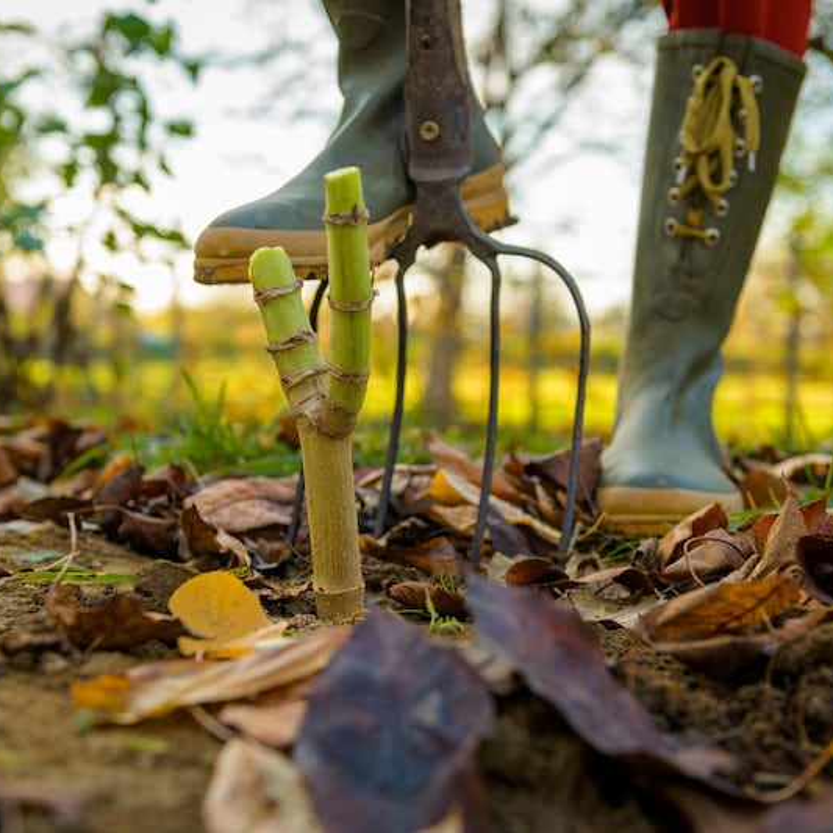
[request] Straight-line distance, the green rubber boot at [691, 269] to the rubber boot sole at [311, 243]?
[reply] 38.8 cm
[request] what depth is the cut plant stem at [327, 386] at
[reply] 73.7 cm
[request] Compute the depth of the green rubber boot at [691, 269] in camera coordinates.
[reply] 114.3 cm
